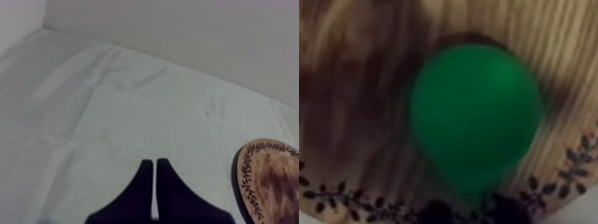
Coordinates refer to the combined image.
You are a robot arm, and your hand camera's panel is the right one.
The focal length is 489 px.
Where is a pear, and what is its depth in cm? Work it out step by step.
Location: (475, 115)
Endpoints: (430, 167), (516, 58)
Size in the image = √((516 − 430)² + (167 − 58)²) = 139 px
True size ≈ 6.7 cm
Depth = focal length × true size / size in the image = 489 × 6.7 / 139 = 23.6 cm
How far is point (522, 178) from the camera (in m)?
0.272
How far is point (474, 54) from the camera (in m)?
0.222
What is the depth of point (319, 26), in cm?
25.8
